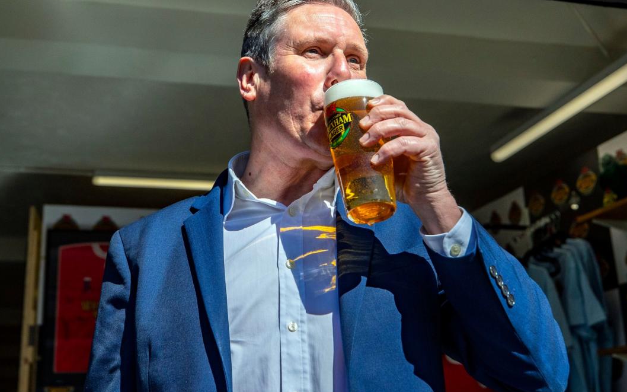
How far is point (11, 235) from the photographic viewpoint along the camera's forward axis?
836cm

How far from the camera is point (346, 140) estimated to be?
112 centimetres

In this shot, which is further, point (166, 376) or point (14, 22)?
point (14, 22)

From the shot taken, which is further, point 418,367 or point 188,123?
point 188,123

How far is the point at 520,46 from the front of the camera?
15.5ft

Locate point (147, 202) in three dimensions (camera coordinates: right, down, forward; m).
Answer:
(-1.67, 0.07, 7.61)

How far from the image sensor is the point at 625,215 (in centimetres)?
522

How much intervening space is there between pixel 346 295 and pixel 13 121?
4779 millimetres

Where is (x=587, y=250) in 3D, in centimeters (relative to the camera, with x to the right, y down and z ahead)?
(195, 39, 537)

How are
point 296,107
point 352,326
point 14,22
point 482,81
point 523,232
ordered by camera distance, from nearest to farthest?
1. point 352,326
2. point 296,107
3. point 14,22
4. point 482,81
5. point 523,232

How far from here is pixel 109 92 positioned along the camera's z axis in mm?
4888

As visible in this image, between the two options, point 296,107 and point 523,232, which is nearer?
point 296,107

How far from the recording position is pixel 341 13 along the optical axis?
4.62ft

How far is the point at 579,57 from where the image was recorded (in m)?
4.77

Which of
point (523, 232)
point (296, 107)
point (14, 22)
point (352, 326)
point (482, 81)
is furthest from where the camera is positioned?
point (523, 232)

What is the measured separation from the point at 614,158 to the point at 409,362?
5.02 m

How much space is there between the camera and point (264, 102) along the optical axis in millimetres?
1417

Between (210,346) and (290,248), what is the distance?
0.24m

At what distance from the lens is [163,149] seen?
6.01 meters

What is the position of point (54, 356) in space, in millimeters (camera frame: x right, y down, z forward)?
(-1970, 1216, 5748)

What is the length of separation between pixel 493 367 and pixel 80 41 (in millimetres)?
3696

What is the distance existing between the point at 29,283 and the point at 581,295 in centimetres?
408

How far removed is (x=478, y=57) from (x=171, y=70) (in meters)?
1.87
